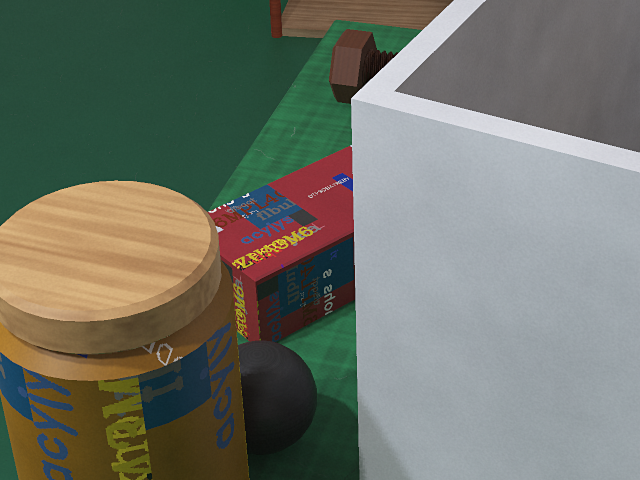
Input: what's the gap in depth from point 332,299 to point 432,6
Answer in centimetres. Format: JSON
Output: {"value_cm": 151}
Input: what's the gap in depth from the ball located at 275,396 to point 75,172
Answer in centimetres. Format: JSON
Output: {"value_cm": 129}
Input: what's the gap in depth from point 3,451 to point 326,2
Answer in centimetres. Format: JSON
Output: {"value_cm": 72}
Input: what's the gap in depth from point 48,471 to point 203,141
Answer in centimetres. Format: JSON
Output: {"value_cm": 141}
Input: Estimate the distance that separates the ball located at 275,396 and point 332,299. Answer in centimetres. Format: JSON
Output: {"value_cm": 9}
Input: If you stretched a string from point 3,451 straight to point 75,172, how long would it be? Answer in centimetres. Format: JSON
Output: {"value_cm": 49}
Input: Could you tell me how far apart point 432,6 and point 203,141 really are? Answer in centimetres. Format: JSON
Output: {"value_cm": 46}
